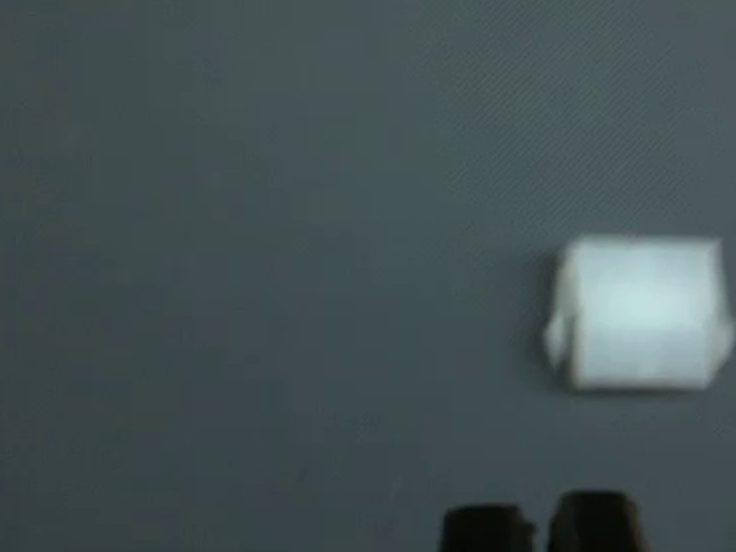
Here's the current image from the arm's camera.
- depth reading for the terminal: 8.0 inches
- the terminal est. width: 1.2 inches
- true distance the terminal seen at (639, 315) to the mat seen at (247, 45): 3.3 inches
